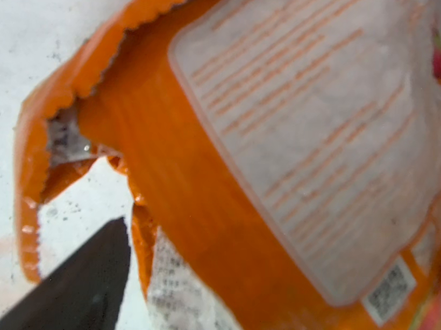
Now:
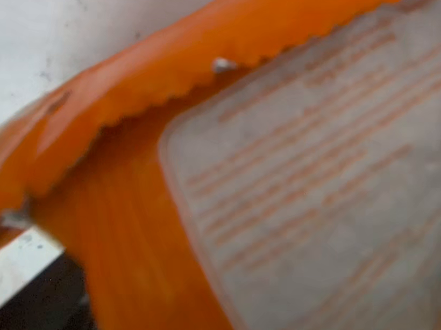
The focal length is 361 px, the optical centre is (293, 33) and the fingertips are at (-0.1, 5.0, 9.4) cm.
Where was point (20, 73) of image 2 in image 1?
[35, 57]
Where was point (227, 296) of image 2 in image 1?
[228, 154]
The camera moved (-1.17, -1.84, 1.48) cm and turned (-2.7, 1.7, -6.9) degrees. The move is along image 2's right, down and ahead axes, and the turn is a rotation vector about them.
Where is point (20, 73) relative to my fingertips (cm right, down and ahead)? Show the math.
Same point in image 1: (35, 57)
Lens distortion: small
With the camera's turn undone = (35, 57) rotated by (2.7, -1.7, 6.9) degrees = (18, 8)
Disparity in y = 8 - 73 = -65 px
Pixels from centre = 8 - 33 = -25 px
Depth = (focal length * move down - pixels from centre * move ahead) / disparity = (361 * (-1.84) - (-25) * 1.48) / (-65) = (-664.24 - (-37)) / (-65) = -627.24 / (-65) = 9.6 cm
Right of the camera = (x - centre x) * depth / focal length = (20 - 293) * 9.6 / 361 = -7.3 cm
Down from the camera = (y - centre y) * depth / focal length = (73 - 33) * 9.6 / 361 = 1.1 cm
Offset = (right, down, depth) - fingertips = (-7.3, 1.1, 9.6) - (-0.1, 5.0, 9.4) = (-7.2, -3.9, 0.2) cm
Between the fingers? no
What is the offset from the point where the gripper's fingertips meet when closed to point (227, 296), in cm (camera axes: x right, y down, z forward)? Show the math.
Same point in image 1: (228, 154)
Lens distortion: small
With the camera's turn undone = (228, 154) rotated by (2.7, -1.7, 6.9) degrees = (205, 127)
Disparity in y = 127 - 296 = -169 px
Pixels from centre = 127 - 33 = 94 px
Depth = (focal length * move down - pixels from centre * move ahead) / disparity = (361 * (-1.84) - 94 * 1.48) / (-169) = (-664.24 - 139.12) / (-169) = -803.36 / (-169) = 4.8 cm
Right of the camera: about -0.9 cm
Down from the camera: about 3.2 cm
Offset = (right, down, depth) - fingertips = (-0.9, 3.2, 4.8) - (-0.1, 5.0, 9.4) = (-0.8, -1.8, -4.6) cm
Between the fingers? no
